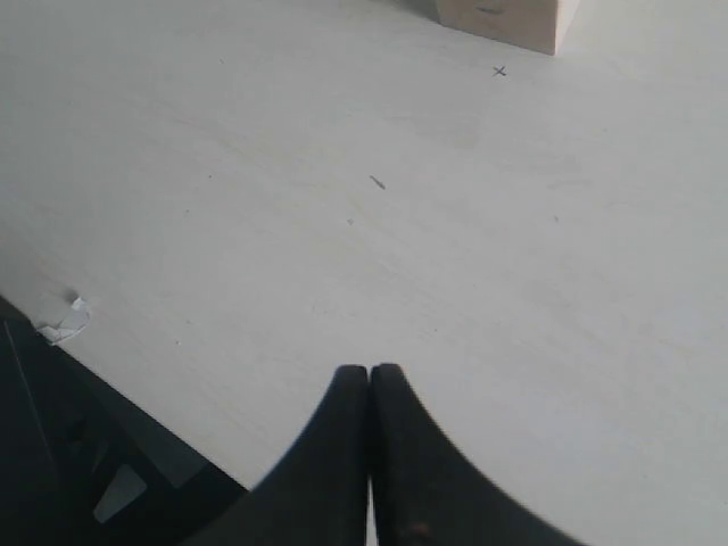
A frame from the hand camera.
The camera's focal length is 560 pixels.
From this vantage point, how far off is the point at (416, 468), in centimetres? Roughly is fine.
Measured from the camera, the point at (416, 468) is 8 centimetres away.
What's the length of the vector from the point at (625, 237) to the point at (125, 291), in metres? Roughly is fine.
The straight-line distance between the point at (625, 237) and the point at (125, 291) is 0.35 metres.
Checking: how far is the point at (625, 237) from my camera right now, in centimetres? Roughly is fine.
From the viewpoint of this photo, the point at (625, 237) is 33 centimetres away.
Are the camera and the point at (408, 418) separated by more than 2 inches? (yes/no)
Yes.
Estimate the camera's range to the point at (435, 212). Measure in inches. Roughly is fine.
The point at (435, 212) sits 14 inches from the camera.
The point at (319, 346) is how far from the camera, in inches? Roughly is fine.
Along the camera's viewing axis, the point at (319, 346) is 15 inches out.
